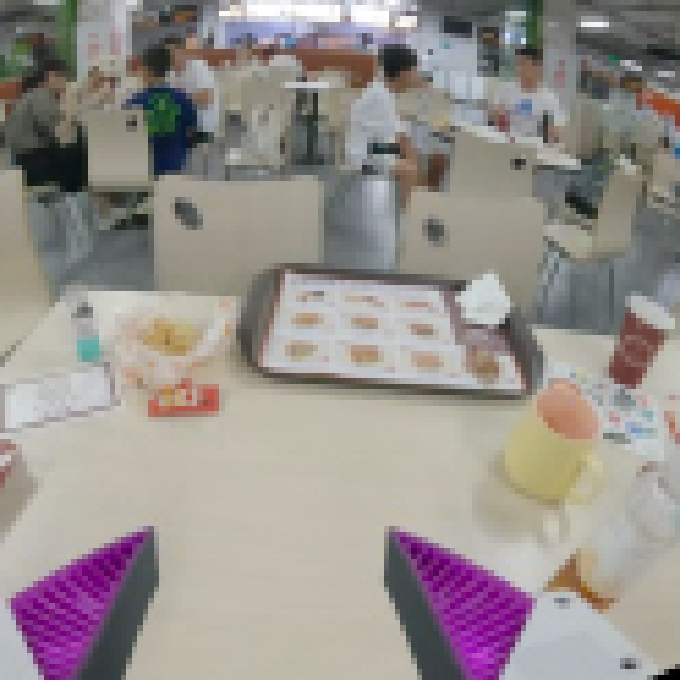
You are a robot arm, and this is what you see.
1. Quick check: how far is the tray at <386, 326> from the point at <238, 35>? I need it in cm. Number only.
797.4
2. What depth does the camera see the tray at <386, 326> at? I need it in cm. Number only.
71.8
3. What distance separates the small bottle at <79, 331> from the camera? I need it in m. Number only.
0.567
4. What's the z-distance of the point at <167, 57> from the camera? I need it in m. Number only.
2.037
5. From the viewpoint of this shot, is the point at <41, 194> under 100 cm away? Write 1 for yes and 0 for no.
0
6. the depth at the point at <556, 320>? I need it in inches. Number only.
96.3
